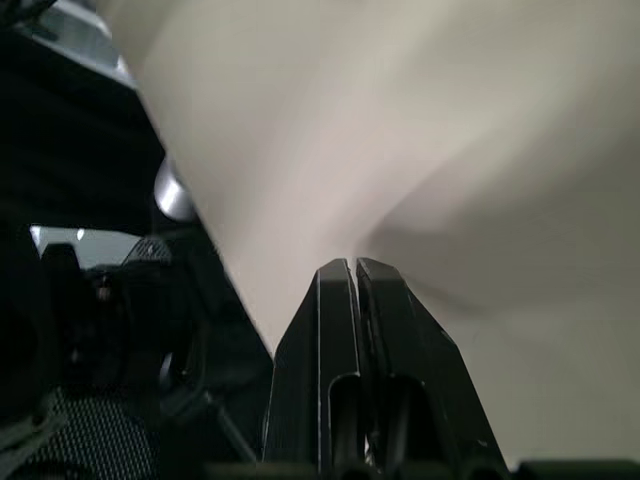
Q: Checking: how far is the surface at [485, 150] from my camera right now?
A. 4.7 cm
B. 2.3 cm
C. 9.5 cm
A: C
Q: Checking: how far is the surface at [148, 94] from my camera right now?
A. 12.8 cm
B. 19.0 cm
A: B
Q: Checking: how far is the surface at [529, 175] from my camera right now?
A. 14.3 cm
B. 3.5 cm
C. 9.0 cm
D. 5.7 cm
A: C
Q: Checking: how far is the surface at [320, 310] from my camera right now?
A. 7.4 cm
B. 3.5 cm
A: A
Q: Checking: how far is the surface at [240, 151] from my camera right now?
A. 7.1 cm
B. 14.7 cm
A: B
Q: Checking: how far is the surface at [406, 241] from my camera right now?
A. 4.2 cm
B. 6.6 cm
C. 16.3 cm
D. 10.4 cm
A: D
